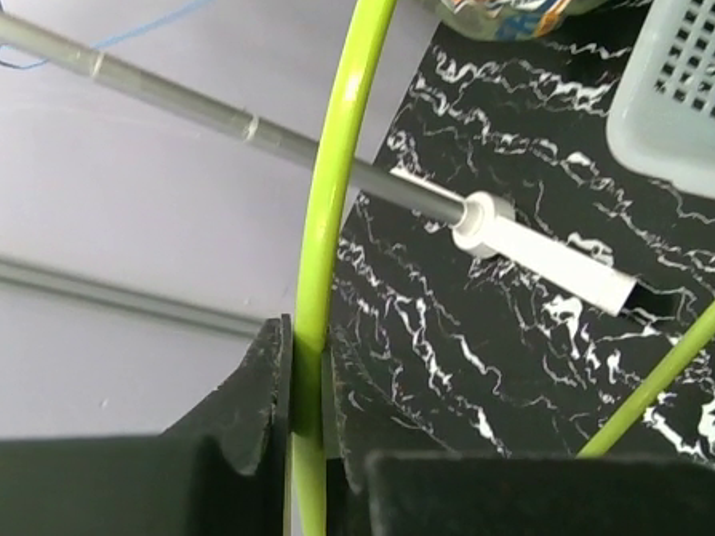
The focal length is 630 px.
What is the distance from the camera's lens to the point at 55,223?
0.729m

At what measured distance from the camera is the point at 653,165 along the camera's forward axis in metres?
0.343

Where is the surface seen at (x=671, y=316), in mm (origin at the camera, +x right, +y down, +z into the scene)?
(211, 32, 430)

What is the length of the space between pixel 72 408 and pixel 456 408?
372 millimetres

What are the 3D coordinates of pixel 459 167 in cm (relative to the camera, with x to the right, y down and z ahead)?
(10.9, -10.9, 67.7)

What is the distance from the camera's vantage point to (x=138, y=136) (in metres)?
0.721

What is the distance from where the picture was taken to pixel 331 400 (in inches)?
3.98

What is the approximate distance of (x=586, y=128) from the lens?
53.8 centimetres

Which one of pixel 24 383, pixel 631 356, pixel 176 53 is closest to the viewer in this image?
pixel 631 356

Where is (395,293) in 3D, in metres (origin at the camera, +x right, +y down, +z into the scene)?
(0.043, 0.029, 0.724)

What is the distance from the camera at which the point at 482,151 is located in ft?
2.134

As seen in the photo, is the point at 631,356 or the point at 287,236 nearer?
the point at 631,356

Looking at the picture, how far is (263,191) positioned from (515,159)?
344mm

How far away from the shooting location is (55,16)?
2.078 feet

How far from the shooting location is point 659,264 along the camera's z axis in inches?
17.58

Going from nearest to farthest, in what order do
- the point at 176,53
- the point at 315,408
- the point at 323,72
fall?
the point at 315,408
the point at 176,53
the point at 323,72

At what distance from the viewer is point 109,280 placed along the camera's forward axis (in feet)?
2.585

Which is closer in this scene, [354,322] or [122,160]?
[122,160]

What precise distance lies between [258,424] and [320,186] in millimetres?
48

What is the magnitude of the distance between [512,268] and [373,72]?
48.3 centimetres

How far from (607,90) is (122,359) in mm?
569

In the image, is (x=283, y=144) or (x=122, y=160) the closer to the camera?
(x=283, y=144)

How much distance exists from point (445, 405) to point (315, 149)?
0.275 metres
